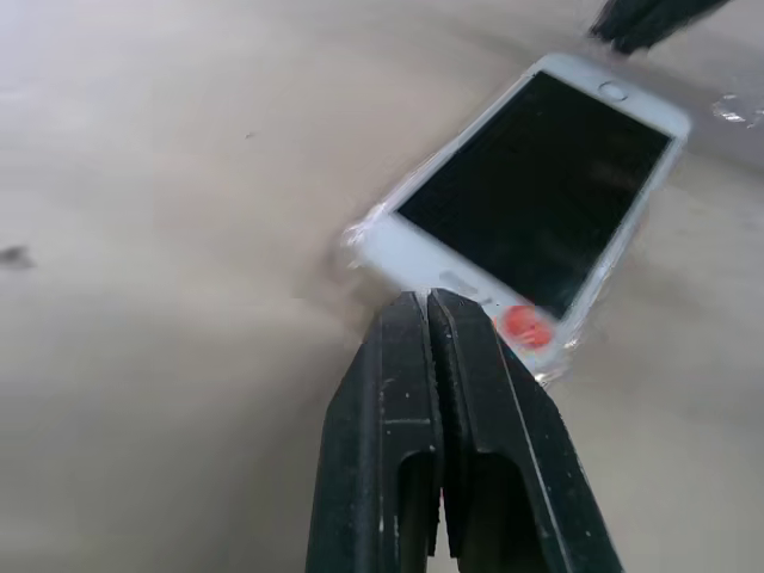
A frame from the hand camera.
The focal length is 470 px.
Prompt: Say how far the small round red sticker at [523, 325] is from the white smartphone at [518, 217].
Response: The 3D distance between the small round red sticker at [523, 325] and the white smartphone at [518, 217] comes to 3.4 centimetres.

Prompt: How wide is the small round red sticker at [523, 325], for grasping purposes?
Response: The true width of the small round red sticker at [523, 325] is 1.1 centimetres.

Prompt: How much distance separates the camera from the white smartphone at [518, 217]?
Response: The camera sees the white smartphone at [518, 217] at a depth of 12.9 centimetres.

